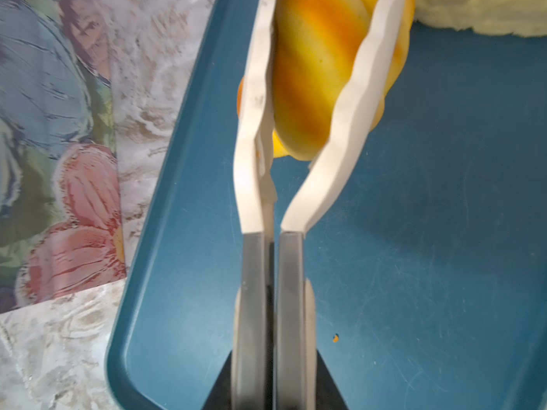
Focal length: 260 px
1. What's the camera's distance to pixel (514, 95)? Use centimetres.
15.8
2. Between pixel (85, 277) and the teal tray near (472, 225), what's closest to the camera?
teal tray near (472, 225)
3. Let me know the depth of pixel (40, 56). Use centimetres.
17.3
